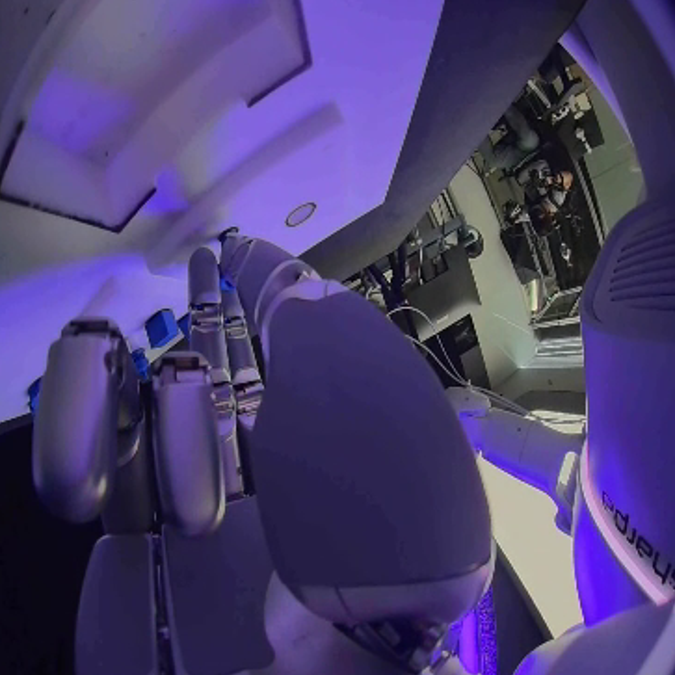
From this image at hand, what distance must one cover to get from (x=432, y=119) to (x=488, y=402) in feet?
1.465

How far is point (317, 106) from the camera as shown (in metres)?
0.084

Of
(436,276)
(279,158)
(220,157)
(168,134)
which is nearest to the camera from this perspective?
(168,134)

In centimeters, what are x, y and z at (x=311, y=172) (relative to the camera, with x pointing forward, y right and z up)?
(12.2, -1.2, 7.0)

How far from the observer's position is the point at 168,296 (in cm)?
14.1

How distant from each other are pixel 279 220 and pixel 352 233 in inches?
6.51

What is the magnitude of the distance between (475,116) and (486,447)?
44.8cm

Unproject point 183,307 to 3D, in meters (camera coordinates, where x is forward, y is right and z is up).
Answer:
(0.169, -0.118, 0.019)

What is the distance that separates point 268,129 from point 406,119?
0.092 metres

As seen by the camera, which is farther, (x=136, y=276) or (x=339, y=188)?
(x=339, y=188)

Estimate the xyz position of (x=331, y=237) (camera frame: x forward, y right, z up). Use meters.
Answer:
(0.264, -0.004, 0.086)

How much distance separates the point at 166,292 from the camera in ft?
0.446

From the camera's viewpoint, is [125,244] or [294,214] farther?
[294,214]

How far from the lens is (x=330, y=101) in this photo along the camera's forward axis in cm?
8.5

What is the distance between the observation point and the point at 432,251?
1488mm

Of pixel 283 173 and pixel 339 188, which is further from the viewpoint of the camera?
pixel 339 188

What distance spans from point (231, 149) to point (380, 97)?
0.234 ft

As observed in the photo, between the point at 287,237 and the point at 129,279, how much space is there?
11.2 cm

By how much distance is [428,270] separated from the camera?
4.938 ft

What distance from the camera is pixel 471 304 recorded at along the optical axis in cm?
144.2

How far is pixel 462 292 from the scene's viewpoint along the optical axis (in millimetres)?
1458

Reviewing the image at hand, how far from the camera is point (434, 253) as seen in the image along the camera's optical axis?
4.881 feet

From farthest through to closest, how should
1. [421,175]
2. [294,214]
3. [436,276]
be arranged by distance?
[436,276] → [421,175] → [294,214]
